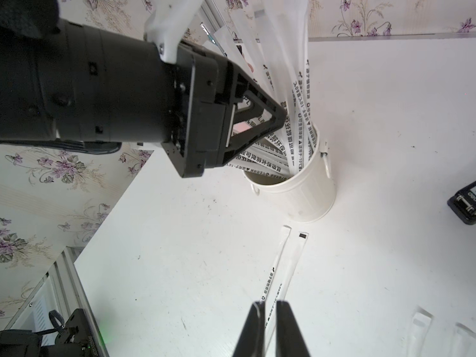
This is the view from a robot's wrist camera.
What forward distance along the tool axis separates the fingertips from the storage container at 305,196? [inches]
~6.4 in

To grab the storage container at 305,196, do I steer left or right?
right

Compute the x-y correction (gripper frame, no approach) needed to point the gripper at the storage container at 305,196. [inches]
right 1.8 in and down 1.2 in

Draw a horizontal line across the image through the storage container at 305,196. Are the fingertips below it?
yes

